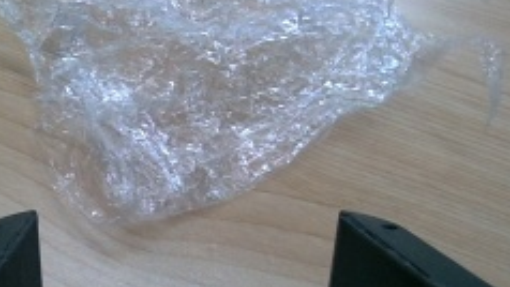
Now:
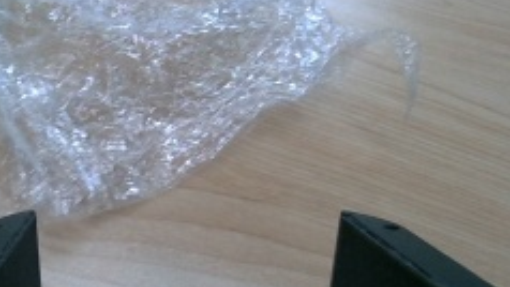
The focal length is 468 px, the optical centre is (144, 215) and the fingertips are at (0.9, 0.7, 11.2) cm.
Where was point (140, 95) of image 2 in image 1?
[217, 99]
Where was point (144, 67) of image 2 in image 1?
[223, 72]
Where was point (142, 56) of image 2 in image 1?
[221, 62]
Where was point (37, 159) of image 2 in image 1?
[122, 159]
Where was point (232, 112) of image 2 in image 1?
[308, 118]
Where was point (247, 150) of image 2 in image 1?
[322, 156]
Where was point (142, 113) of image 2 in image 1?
[219, 117]
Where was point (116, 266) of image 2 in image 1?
[196, 266]
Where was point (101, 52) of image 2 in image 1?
[181, 57]
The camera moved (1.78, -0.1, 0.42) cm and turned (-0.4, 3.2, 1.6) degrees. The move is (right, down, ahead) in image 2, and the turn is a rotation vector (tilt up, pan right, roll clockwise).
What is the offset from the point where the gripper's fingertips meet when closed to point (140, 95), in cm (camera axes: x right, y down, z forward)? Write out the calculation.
In image 1: (217, 99)
Lens distortion: small
Corrected for the turn = (217, 99) rotated by (0.4, -3.2, -1.6) degrees = (187, 95)
Disparity in x = 187 - 140 = 47 px
Pixels from centre = 187 - 144 = 43 px
Depth = (focal length * move right - pixels from centre * move ahead) / disparity = (468 * 1.78 - 43 * 0.42) / 47 = (833.04 - 18.06) / 47 = 814.98 / 47 = 17.3 cm
Right of the camera = (x - centre x) * depth / focal length = (140 - 144) * 17.3 / 468 = -0.1 cm
Down from the camera = (y - centre y) * depth / focal length = (95 - 215) * 17.3 / 468 = -4.4 cm
From the fingertips = (right, down, depth) - fingertips = (-0.1, -4.4, 17.3) - (0.9, 0.7, 11.2) = (-1.0, -5.1, 6.1) cm
Would the fingertips close on that exact spot? no
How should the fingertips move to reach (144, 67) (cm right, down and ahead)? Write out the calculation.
In image 1: (223, 72)
Lens distortion: small
Corrected for the turn = (223, 72) rotated by (0.4, -3.2, -1.6) degrees = (192, 68)
Disparity in x = 192 - 144 = 48 px
Pixels from centre = 192 - 144 = 48 px
Depth = (focal length * move right - pixels from centre * move ahead) / disparity = (468 * 1.78 - 48 * 0.42) / 48 = (833.04 - 20.16) / 48 = 812.88 / 48 = 16.9 cm
Right of the camera = (x - centre x) * depth / focal length = (144 - 144) * 16.9 / 468 = 0.0 cm
Down from the camera = (y - centre y) * depth / focal length = (67 - 215) * 16.9 / 468 = -5.3 cm
From the fingertips = (right, down, depth) - fingertips = (0.0, -5.3, 16.9) - (0.9, 0.7, 11.2) = (-0.9, -6.0, 5.7) cm
Would the fingertips close on that exact spot? no
